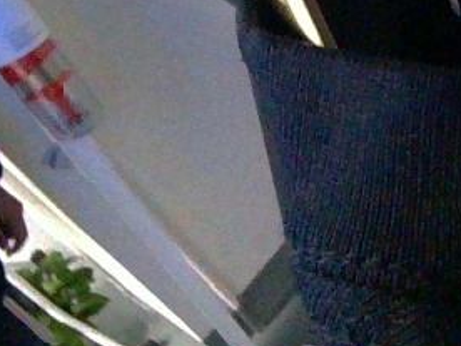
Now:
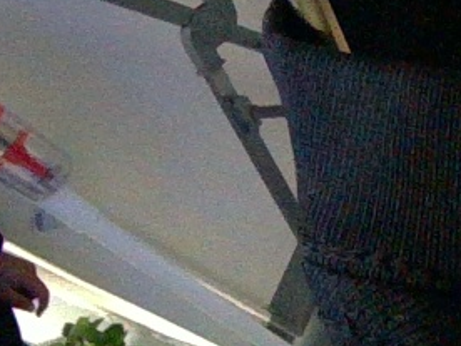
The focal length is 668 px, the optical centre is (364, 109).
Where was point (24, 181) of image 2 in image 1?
[53, 118]
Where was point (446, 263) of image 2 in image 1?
on the gripper
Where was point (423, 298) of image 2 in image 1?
on the gripper
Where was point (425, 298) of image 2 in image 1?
on the gripper
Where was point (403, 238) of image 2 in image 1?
on the gripper
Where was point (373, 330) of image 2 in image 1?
on the gripper
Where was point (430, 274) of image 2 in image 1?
on the gripper
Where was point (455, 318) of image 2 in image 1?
on the gripper
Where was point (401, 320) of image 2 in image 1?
on the gripper
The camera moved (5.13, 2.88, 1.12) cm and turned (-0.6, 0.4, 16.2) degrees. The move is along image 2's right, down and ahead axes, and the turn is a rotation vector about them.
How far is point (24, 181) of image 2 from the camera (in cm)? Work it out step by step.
In image 1: (53, 118)
Lens distortion: small
Corrected for the turn = (53, 118) rotated by (0.6, -0.4, -16.2) degrees = (62, 198)
Parallax in x = 62 - 24 = 38 px
Pixels from centre = 62 - 364 = -302 px
Depth = (focal length · move right - pixels from centre · move ahead) / parallax = (668 · 5.13 - (-302) · 1.12) / 38 = (3426.84 - (-338.24)) / 38 = 3765.08 / 38 = 99.1 cm
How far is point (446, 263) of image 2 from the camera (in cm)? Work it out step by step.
In image 1: it moves with the camera, so can't triangulate
Depth ≈ 6.2 cm
